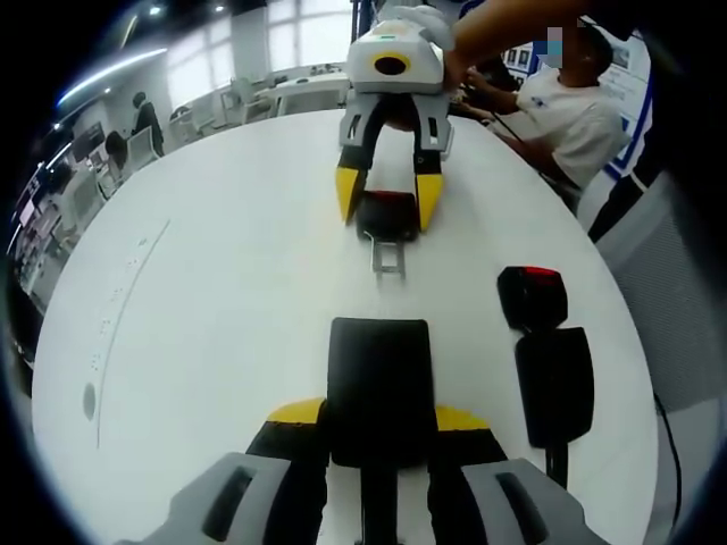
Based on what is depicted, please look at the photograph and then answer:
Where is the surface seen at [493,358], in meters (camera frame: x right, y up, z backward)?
(0.079, -0.043, -0.141)

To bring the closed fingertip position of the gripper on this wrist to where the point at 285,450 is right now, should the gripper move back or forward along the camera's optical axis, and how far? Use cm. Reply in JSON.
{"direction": "back", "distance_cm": 5.0}

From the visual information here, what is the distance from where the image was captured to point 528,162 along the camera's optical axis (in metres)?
0.570

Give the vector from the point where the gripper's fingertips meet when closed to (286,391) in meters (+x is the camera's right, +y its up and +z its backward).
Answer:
(-0.054, 0.001, -0.011)

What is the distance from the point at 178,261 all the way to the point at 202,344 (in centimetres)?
11.0

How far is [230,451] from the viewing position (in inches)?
3.96

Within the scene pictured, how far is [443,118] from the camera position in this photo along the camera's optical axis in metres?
0.165

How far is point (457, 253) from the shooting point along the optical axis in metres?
0.192

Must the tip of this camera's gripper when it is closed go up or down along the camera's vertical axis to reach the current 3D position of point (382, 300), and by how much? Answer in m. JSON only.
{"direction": "up", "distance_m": 0.054}

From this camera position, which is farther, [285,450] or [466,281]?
[466,281]

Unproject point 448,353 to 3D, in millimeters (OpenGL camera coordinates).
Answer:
(46, -38, -143)

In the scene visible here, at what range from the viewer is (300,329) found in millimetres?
149

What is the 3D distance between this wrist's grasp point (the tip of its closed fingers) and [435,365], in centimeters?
4.4

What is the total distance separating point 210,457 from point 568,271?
337 mm

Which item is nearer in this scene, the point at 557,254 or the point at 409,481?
the point at 409,481

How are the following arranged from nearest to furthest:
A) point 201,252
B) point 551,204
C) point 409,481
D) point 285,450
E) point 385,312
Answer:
1. point 285,450
2. point 409,481
3. point 385,312
4. point 201,252
5. point 551,204

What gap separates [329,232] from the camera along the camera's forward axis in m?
0.202

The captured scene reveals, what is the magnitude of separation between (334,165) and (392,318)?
230 mm

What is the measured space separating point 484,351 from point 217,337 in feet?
0.600

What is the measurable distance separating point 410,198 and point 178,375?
9.13 inches

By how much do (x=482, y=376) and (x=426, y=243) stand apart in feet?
0.381

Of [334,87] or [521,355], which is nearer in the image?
[521,355]

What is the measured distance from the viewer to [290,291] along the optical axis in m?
0.166

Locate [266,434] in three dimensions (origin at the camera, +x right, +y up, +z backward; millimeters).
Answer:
(-40, -53, -73)

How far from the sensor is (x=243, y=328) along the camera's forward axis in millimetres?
148

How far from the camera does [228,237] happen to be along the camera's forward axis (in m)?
0.199

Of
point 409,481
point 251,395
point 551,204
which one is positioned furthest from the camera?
point 551,204
